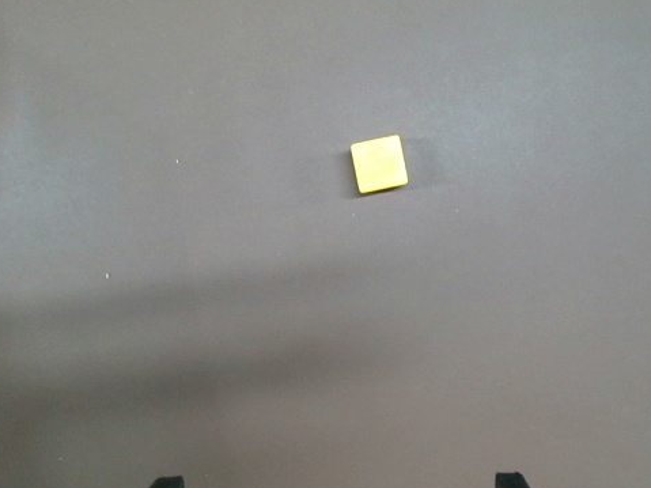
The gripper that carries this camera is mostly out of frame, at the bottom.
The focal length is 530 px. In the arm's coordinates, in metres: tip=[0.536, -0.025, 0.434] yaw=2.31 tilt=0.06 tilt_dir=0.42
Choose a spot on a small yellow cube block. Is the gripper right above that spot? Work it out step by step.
Small yellow cube block: pixel (379, 163)
Spot straight below the gripper: (369, 277)
Error right in the picture ≈ 0.012 m
Error up in the picture ≈ 0.122 m
Picture right, in the arm's axes = (cos(yaw), sin(yaw)) = (cos(2.31), sin(2.31)) = (-0.674, 0.739)
Picture up, in the arm's axes = (-sin(yaw), cos(yaw)) = (-0.739, -0.674)
Move = error right × picture right + error up × picture up = 0.012 × (-0.674, 0.739) + 0.122 × (-0.739, -0.674) = (-0.098, -0.073) m
Goal = tip + move = (0.536, -0.025) + (-0.098, -0.073) = (0.438, -0.098) m
Distance to move = √((-0.098)² + (-0.073)²) = 0.122 m
Lined up (within 0.02 m)? 0.122 ≥ 0.02, so no
